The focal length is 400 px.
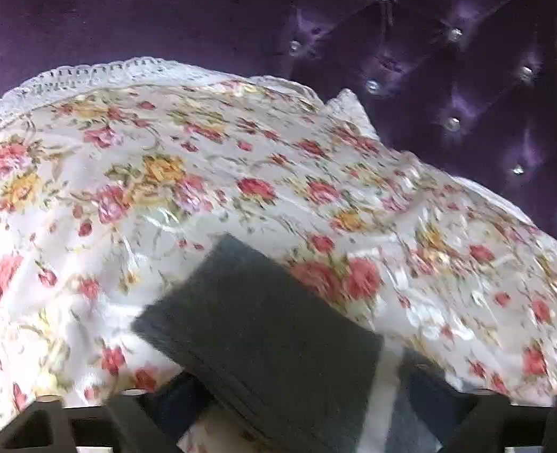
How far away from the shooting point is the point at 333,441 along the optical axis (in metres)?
0.136

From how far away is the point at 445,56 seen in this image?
1.382 ft

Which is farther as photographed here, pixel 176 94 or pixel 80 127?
pixel 176 94

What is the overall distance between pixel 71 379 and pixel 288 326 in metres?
0.094

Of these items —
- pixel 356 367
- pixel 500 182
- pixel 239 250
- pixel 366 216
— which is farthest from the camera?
pixel 500 182

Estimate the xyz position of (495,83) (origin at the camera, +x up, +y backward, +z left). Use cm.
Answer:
(18.4, -41.2, -25.7)

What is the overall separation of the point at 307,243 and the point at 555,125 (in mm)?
398

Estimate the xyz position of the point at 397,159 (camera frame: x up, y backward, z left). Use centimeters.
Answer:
(7.1, -39.5, -12.1)

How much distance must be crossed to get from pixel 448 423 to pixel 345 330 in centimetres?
8.2

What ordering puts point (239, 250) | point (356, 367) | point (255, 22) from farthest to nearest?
point (255, 22), point (239, 250), point (356, 367)

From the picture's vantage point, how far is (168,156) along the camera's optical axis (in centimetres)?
23.7

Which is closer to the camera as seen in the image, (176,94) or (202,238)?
(202,238)

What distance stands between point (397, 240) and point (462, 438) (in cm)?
19.4

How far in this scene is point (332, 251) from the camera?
0.738ft

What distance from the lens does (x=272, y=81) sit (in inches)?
16.42

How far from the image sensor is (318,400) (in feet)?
0.485

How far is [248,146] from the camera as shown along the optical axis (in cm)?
28.1

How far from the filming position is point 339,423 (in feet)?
0.470

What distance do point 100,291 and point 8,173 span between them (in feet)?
0.360

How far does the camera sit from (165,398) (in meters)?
0.109

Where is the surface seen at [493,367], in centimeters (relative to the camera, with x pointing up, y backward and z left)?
(-8.4, -20.8, -13.2)

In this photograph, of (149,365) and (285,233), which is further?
(285,233)

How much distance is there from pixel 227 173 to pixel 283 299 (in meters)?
0.100
